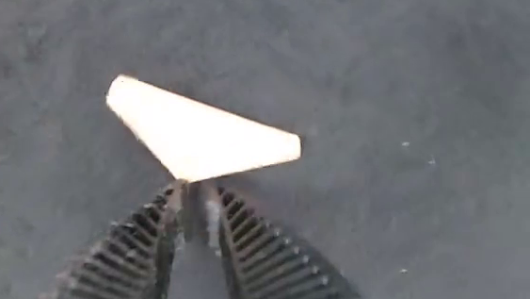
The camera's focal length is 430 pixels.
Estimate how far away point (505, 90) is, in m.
0.129
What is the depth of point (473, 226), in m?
0.152
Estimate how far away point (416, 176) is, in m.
0.140
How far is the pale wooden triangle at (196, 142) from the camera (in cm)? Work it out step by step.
True size ≈ 2.3 cm
Edges: (184, 180), (210, 105)
Apparent size = √((210 - 184)² + (180 - 105)²) = 79 px
Distance from the camera = focal length · true size / apparent size = 430 · 2.3 / 79 = 12.5 cm
